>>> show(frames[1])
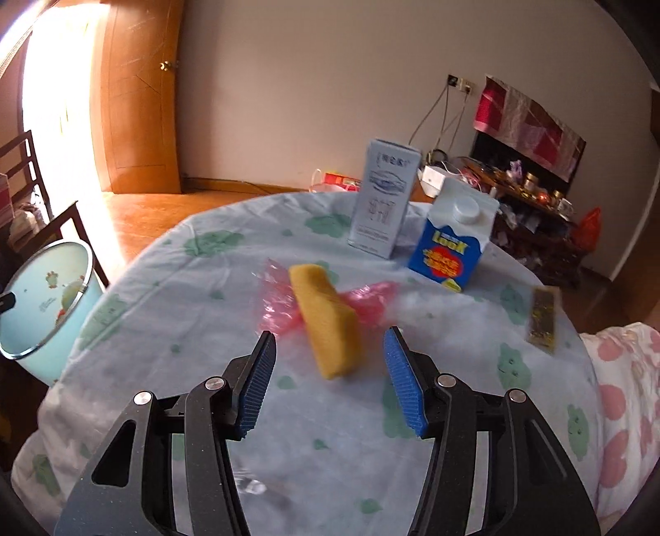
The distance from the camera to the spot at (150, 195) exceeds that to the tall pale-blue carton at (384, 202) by 132.5 cm.
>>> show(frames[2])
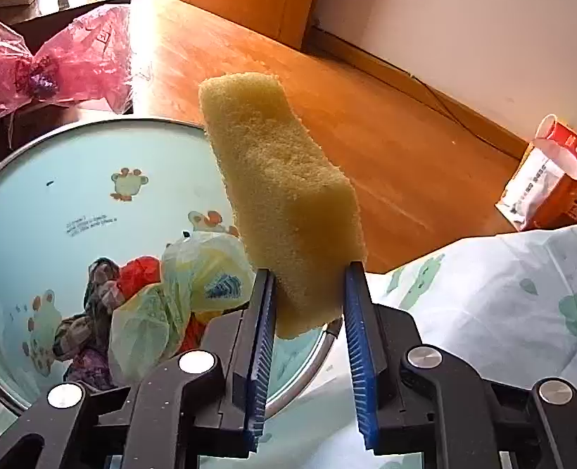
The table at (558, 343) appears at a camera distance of 21.2 cm.
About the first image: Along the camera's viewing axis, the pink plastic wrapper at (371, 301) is 20.4 cm out.
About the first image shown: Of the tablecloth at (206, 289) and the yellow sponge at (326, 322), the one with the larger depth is the tablecloth.
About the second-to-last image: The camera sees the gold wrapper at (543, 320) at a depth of 22.3 cm.
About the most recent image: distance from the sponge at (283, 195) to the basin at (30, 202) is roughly 23.0 cm
